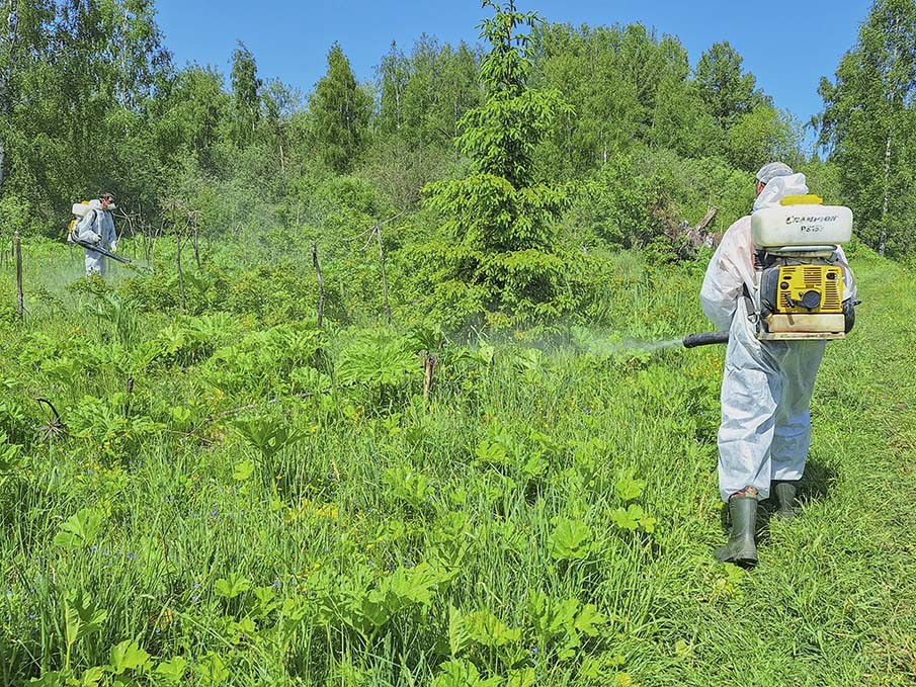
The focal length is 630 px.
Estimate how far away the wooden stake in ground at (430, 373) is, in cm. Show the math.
Endpoints: (431, 353), (425, 399)
Real span ≈ 34.7 cm
Apparent span = sqrt((431 - 425)^2 + (399 - 353)^2) = 46 px
Distance = focal length * real span / apparent span = 630 * 34.7 / 46 = 475.2 cm
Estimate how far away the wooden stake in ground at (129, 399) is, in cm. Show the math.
Endpoints: (131, 375), (127, 417)
Real span ≈ 29.4 cm
Apparent span = sqrt((131 - 127)^2 + (417 - 375)^2) = 42 px
Distance = focal length * real span / apparent span = 630 * 29.4 / 42 = 441.0 cm
